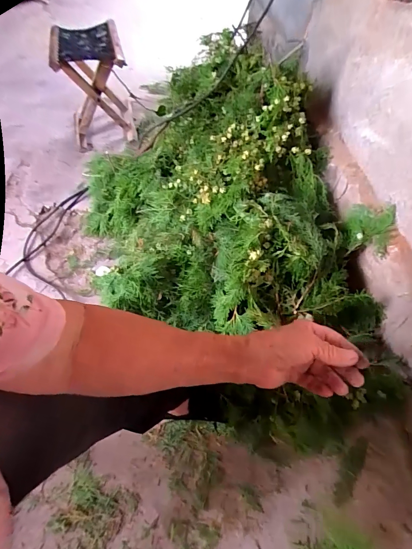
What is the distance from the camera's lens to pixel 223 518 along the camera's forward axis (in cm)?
67.0

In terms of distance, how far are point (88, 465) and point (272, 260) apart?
674mm

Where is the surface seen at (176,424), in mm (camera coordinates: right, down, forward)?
(-67, 342, 766)

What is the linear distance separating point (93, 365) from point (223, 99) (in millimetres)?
843

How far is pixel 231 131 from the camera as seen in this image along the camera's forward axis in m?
0.900

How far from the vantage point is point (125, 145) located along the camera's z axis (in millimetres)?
1303

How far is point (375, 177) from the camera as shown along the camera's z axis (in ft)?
2.641

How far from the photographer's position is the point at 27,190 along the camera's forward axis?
1168mm

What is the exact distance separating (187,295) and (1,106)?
4.191 feet

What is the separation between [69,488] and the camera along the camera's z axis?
0.691m

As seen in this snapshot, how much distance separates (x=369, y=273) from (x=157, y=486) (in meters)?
0.678

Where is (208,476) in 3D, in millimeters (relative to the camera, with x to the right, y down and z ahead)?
(6, 425, 709)

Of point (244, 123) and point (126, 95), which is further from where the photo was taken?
point (126, 95)

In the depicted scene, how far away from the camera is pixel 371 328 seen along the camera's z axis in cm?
80.5

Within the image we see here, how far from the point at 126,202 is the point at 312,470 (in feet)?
2.935

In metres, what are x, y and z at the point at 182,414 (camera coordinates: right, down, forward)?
(-0.049, 0.292, 0.702)

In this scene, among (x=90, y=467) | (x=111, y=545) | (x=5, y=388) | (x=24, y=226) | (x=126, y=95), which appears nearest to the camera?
(x=5, y=388)

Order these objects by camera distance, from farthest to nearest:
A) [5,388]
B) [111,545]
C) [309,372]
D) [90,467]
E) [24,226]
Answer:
1. [24,226]
2. [90,467]
3. [111,545]
4. [309,372]
5. [5,388]

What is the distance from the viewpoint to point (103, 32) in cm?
119.8

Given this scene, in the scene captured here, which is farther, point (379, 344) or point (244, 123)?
point (244, 123)

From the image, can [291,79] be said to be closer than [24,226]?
Yes

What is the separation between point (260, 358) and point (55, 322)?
20.3 centimetres

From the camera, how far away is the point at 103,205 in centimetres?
112.3
